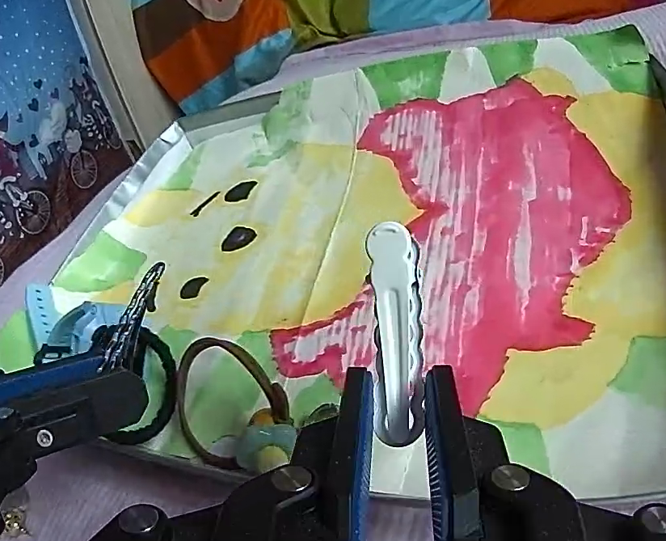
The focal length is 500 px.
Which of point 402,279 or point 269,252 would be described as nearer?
point 402,279

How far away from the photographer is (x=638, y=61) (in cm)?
22.6

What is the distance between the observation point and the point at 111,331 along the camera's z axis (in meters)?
0.201

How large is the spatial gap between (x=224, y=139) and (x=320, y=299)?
0.188 m

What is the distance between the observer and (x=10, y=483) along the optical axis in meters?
0.094

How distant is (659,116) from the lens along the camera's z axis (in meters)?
0.212

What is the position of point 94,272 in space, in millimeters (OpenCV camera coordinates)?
(-156, 2, 297)

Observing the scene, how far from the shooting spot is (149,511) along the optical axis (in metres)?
0.073

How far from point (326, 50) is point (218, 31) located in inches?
12.21

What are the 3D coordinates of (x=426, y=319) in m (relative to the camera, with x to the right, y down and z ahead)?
(0.038, 0.020, 0.201)

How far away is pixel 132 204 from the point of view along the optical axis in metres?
0.334

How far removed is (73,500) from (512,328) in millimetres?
209

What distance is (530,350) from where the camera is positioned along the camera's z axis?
0.175 m

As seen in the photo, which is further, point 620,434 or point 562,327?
point 562,327

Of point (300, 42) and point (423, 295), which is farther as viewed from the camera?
point (300, 42)

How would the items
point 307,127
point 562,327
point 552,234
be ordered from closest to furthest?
point 562,327 → point 552,234 → point 307,127

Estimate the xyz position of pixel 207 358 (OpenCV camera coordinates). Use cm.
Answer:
(-6.0, 4.1, 22.7)

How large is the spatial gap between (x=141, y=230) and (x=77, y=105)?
0.916 metres

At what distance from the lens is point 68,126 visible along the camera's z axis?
38.92 inches

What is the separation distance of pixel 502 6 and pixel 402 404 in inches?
40.25

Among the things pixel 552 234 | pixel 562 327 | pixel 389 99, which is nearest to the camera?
pixel 562 327

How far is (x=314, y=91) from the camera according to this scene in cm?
32.1

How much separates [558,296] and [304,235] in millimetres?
137
